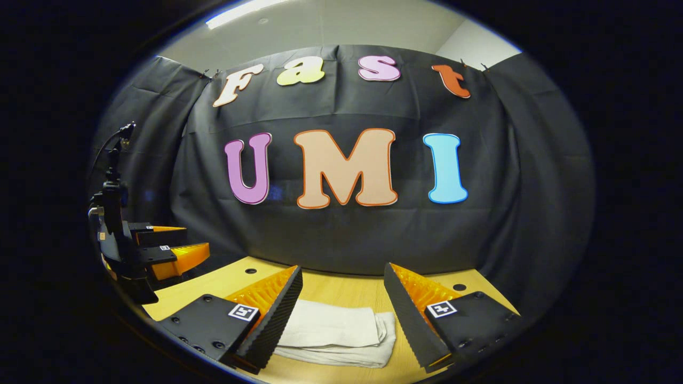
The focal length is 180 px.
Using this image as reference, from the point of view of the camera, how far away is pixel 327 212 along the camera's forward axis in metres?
0.600

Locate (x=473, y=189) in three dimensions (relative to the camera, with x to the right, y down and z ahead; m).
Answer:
(0.531, -0.029, 0.547)

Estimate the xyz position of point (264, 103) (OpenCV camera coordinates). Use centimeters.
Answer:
(-34.2, -46.8, 60.6)

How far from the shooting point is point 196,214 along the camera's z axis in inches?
23.42

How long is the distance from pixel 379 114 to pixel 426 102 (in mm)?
245

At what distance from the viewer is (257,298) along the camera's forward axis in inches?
3.25

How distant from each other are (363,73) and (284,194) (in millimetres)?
685

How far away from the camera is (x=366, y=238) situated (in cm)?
59.9

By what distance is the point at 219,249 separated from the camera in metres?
0.635

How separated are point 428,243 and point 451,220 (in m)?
0.133

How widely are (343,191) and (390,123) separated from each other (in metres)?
0.338

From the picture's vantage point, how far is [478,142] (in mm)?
553

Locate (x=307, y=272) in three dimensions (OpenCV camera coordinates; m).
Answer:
(-0.150, 0.375, 0.664)

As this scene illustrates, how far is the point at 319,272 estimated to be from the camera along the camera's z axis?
0.667 meters

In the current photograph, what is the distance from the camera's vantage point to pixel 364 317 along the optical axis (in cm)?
34.2

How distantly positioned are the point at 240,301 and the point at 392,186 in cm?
57.1

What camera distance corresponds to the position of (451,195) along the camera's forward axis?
0.556 metres

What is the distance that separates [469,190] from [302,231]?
681 millimetres
